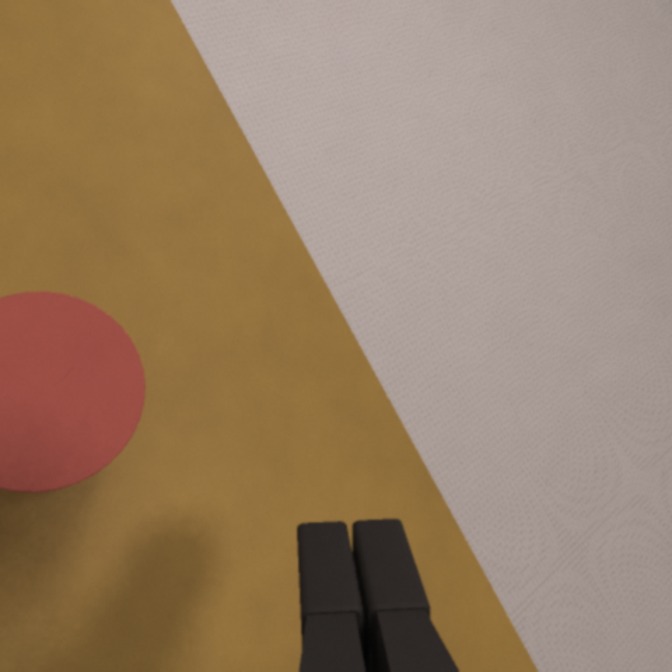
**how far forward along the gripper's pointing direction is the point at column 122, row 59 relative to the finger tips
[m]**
0.19 m forward.

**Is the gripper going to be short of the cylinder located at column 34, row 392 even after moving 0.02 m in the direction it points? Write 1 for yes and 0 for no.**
1

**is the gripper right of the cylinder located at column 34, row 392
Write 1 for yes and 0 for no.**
1

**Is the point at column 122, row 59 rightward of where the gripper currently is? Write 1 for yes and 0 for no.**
0

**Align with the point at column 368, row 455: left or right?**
My answer: right.

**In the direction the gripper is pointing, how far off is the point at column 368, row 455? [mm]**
137 mm.

